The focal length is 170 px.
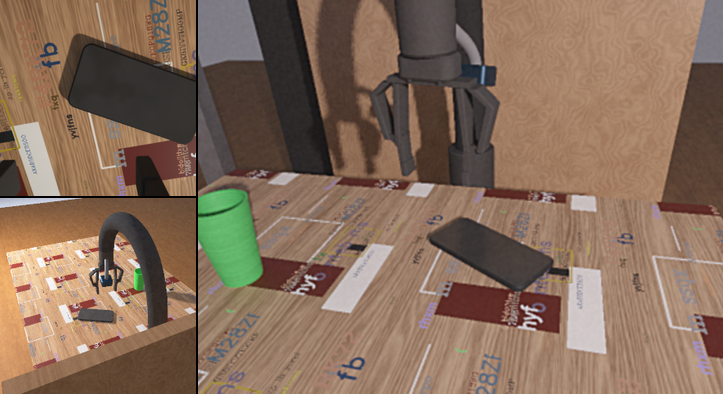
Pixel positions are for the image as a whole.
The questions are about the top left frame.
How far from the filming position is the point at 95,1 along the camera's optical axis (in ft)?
0.59

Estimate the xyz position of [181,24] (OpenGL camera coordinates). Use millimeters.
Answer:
(88, 78, -179)

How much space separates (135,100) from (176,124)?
0.182 ft

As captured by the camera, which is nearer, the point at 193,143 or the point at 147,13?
the point at 147,13

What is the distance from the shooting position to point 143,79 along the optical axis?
187 millimetres

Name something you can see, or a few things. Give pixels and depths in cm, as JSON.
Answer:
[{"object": "phone", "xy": [138, 94], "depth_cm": 19.1}]

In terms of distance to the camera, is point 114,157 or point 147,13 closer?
point 147,13

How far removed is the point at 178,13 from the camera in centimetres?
17.7

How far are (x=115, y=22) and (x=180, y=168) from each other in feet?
0.64

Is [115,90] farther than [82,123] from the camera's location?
No

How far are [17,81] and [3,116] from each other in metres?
0.05

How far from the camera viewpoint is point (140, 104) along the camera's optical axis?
19.3 cm

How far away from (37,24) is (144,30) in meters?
0.12

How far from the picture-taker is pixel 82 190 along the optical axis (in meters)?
0.23

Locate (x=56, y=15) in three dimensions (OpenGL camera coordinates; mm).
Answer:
(-44, 88, -188)

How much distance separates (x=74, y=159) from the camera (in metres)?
0.22

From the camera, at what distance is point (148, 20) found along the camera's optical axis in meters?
0.18

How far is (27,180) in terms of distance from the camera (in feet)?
0.78
